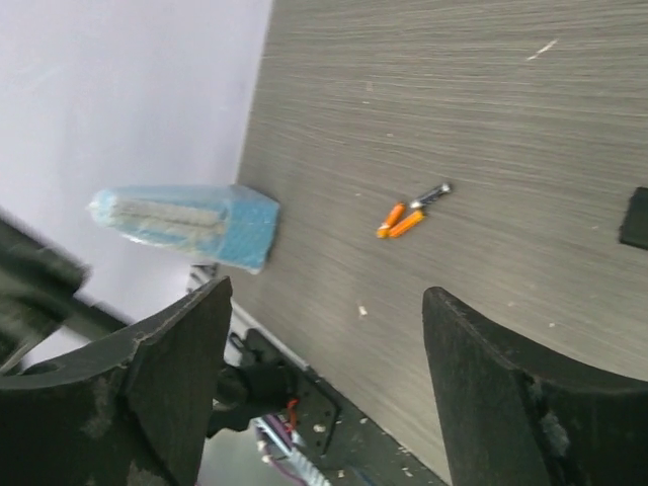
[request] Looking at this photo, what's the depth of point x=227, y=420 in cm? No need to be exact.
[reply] 47 cm
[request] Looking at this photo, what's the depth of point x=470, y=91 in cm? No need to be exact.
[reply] 39 cm
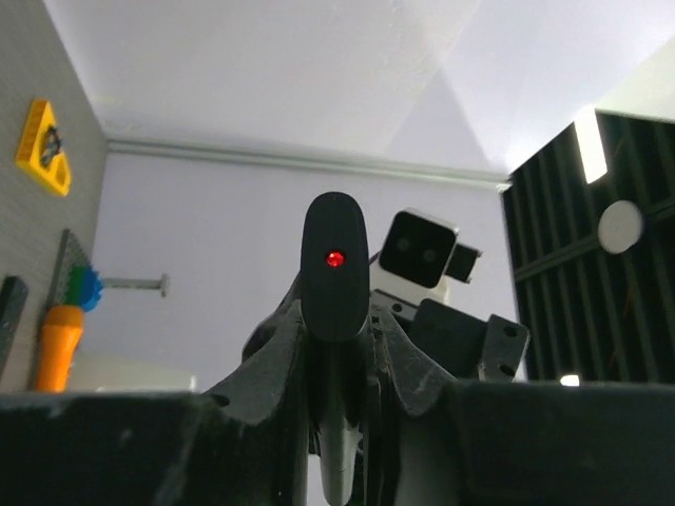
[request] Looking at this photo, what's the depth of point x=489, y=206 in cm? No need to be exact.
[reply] 115 cm
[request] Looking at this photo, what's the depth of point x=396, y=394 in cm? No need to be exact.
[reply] 7 cm
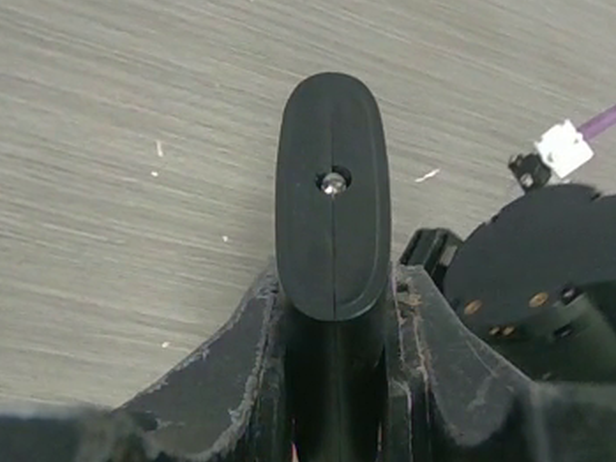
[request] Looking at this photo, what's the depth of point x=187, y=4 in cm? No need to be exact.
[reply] 51 cm
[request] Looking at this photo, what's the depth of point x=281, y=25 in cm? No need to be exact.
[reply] 54 cm
